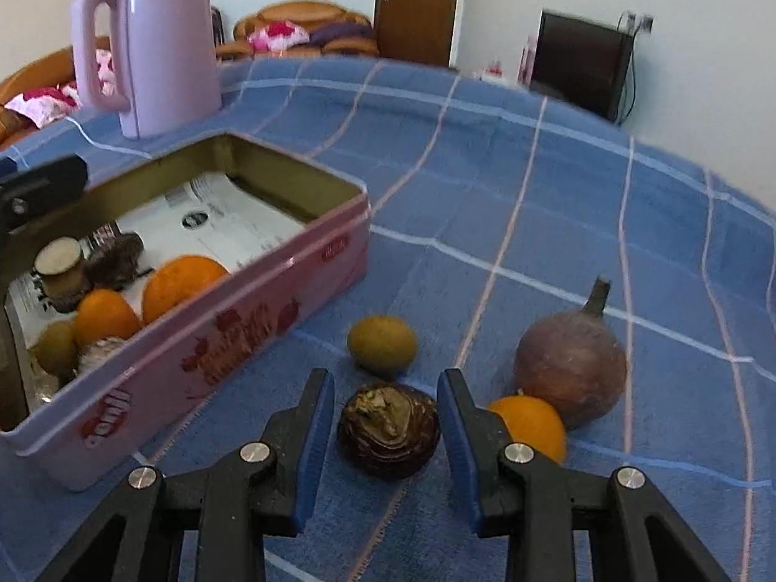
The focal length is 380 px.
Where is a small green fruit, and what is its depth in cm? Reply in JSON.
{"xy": [379, 342], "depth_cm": 15.1}
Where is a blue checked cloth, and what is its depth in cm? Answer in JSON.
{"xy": [504, 198], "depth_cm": 28.0}
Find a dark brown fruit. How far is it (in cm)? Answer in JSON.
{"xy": [390, 423], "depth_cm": 12.2}
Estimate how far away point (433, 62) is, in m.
3.787
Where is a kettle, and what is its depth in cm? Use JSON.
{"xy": [165, 69], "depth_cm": 32.3}
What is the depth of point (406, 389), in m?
0.135
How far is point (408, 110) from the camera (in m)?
0.337
